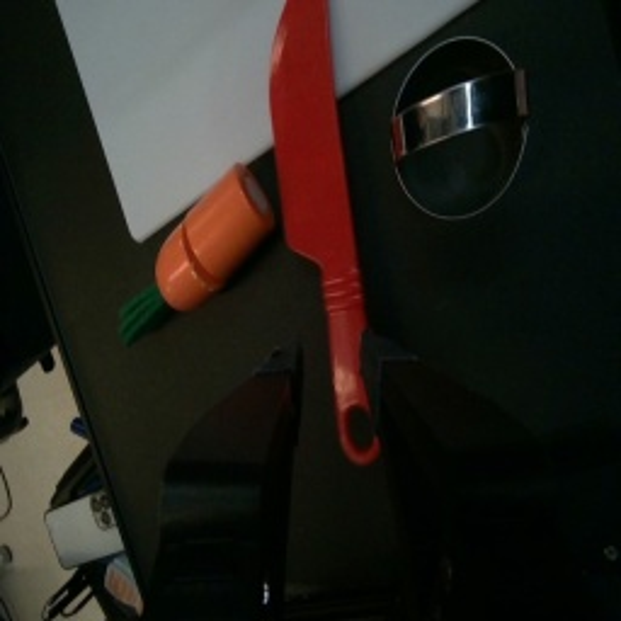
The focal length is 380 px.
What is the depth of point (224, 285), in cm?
23.7
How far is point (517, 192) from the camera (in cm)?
18.5
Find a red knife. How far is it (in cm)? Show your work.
Location: (304, 117)
Endpoints: (288, 237), (353, 229)
Size in the image = sqrt((353 - 288)**2 + (237 - 229)**2) = 65 px
Real size ~ 3.8 cm
Depth = focal length * real size / size in the image = 380 * 3.8 / 65 = 22.2 cm
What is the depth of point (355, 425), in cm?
22.9
